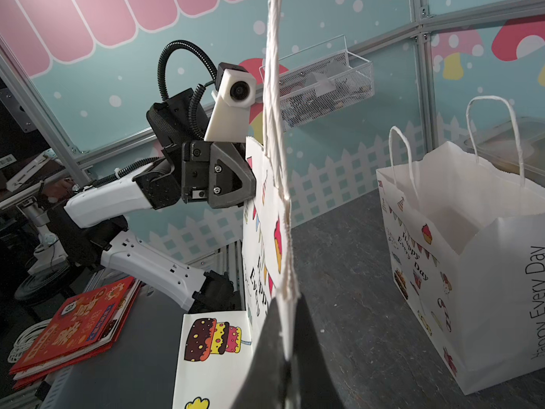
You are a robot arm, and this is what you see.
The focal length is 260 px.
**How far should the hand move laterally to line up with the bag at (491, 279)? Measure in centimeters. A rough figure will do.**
right by 24 cm

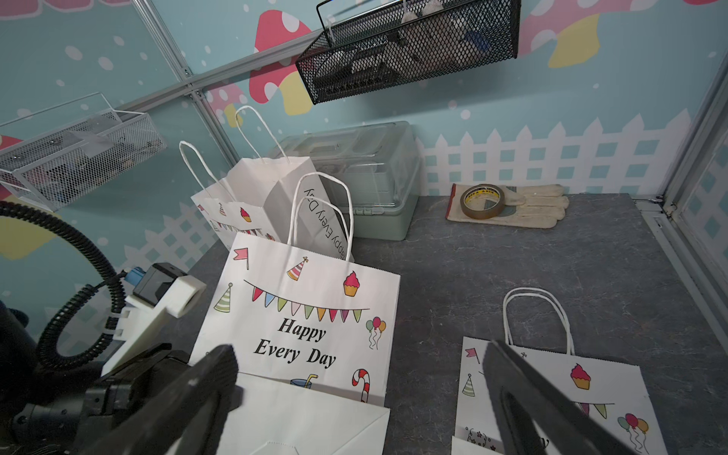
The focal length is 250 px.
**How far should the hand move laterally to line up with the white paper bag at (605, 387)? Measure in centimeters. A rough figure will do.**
right by 31 cm

